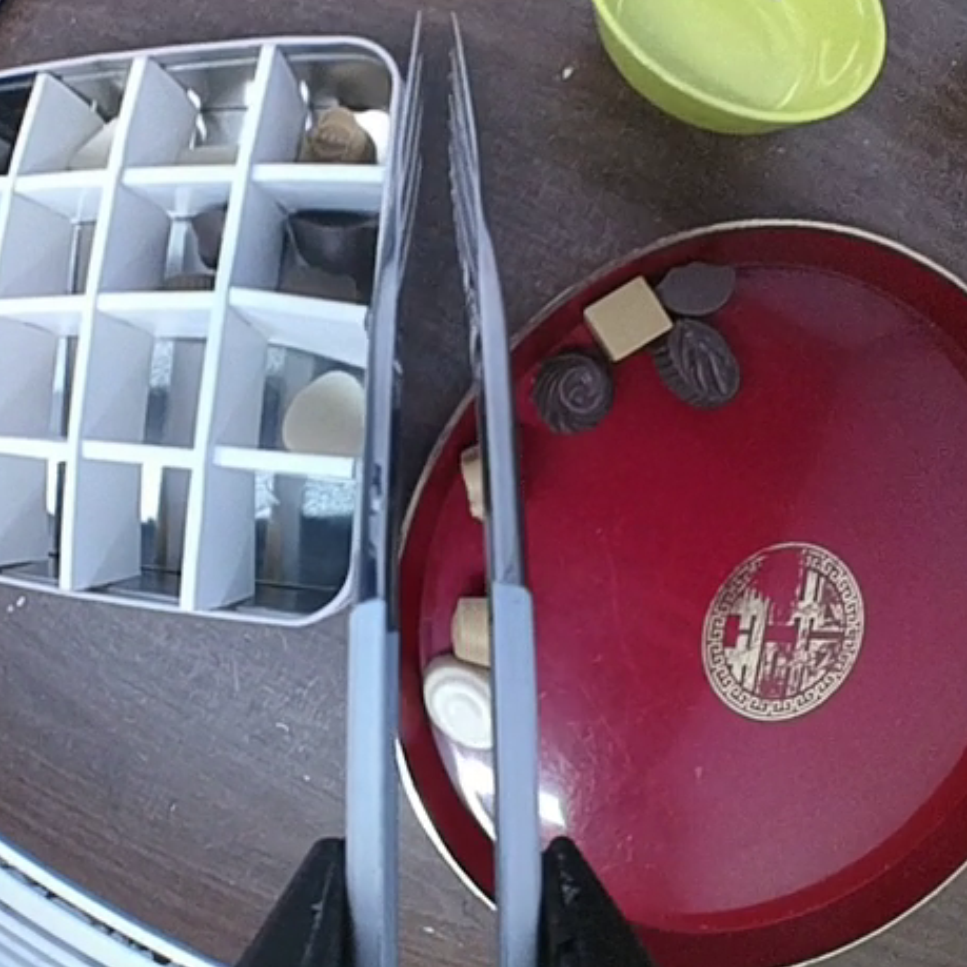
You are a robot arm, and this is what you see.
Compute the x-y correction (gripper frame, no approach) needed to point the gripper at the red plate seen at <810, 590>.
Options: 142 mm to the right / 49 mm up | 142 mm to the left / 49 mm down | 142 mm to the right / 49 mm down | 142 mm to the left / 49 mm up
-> 142 mm to the right / 49 mm down
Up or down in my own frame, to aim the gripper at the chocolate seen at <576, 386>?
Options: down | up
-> up
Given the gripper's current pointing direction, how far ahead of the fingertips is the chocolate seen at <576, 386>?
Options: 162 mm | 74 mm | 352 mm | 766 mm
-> 162 mm
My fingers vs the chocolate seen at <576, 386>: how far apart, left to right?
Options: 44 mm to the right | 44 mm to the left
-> 44 mm to the right
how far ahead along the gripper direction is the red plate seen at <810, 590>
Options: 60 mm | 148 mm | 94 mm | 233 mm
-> 148 mm
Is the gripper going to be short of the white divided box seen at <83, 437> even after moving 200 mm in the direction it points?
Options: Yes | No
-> No
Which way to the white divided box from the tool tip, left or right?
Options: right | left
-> left
